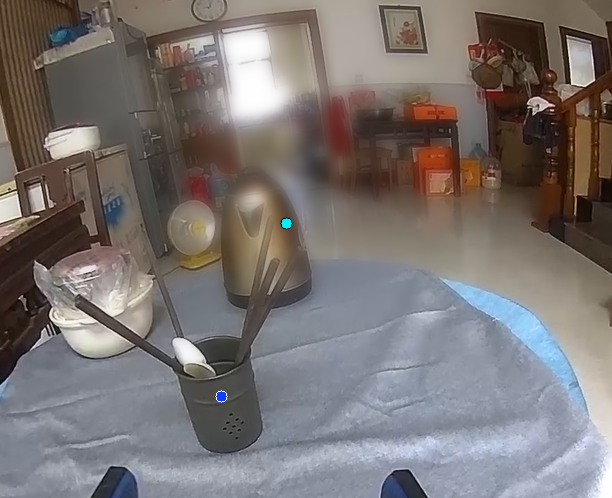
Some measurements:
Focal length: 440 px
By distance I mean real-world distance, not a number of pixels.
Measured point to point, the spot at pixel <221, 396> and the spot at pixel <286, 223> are 39.9 cm apart.
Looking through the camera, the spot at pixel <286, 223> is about 75.6 cm away.
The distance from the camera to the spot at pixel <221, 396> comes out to 40.7 cm.
